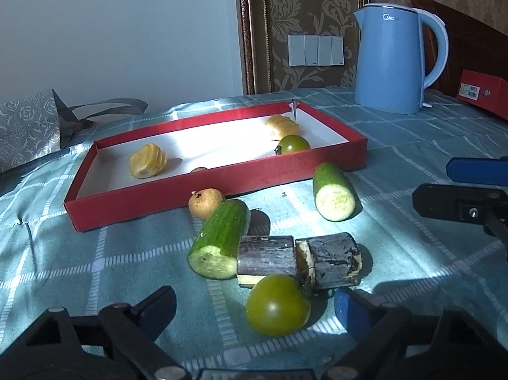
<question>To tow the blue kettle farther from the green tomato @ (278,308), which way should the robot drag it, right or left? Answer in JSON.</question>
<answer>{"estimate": "right"}</answer>
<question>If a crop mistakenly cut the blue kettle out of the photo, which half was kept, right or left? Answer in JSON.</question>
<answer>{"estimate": "left"}</answer>
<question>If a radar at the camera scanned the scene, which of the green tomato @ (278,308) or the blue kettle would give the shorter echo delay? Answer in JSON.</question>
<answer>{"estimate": "the green tomato"}</answer>
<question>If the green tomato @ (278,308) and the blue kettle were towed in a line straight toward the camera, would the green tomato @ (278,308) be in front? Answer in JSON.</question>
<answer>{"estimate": "yes"}</answer>
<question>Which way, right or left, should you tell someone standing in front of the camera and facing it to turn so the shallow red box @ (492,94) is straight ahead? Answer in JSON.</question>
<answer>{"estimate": "left"}</answer>
